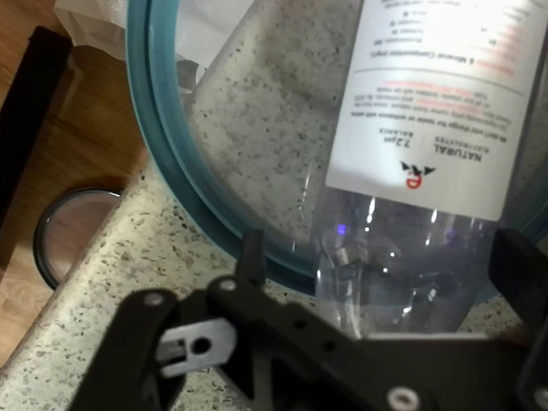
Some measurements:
Please tell me the depth of the point at [268, 168] as seen from the camera.
The camera is 23.6 cm from the point at [268, 168].

Is it more than 30 cm from the camera to the point at [474, 68]?
No.

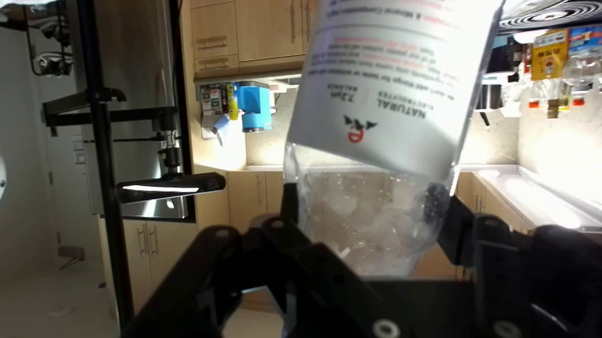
Please tell me the depth of the point at [445, 194] as seen from the camera.
The camera is 14.3 cm from the point at [445, 194].

Is it more than 700 cm from the camera to the point at [45, 173]?
No.

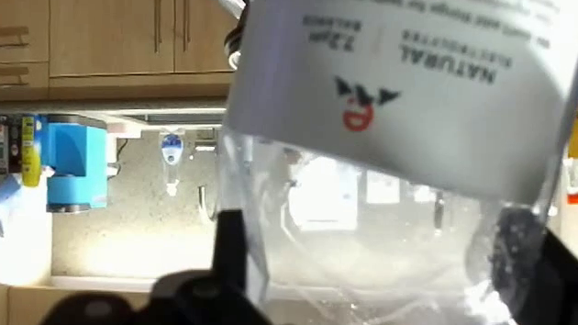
Please tell me the depth of the point at [390, 43] as seen from the camera.
The camera is 13.1 cm from the point at [390, 43].

Is it more than 420 cm from the camera to the point at [124, 293]?
No.

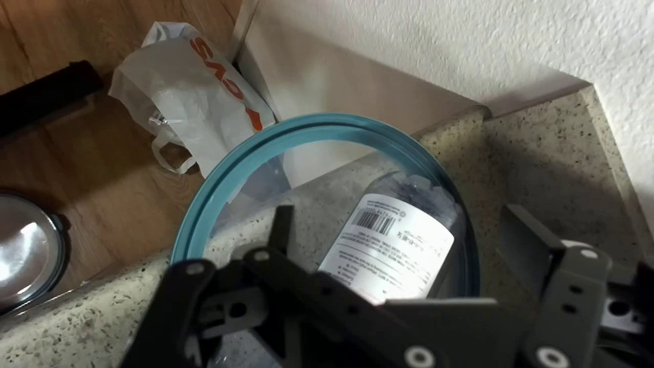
Please tell me the depth of the point at [558, 121] as seen from the camera.
The camera is 28.6 cm from the point at [558, 121].

Is it more than 20 cm from the camera to the point at [153, 328]?
No.

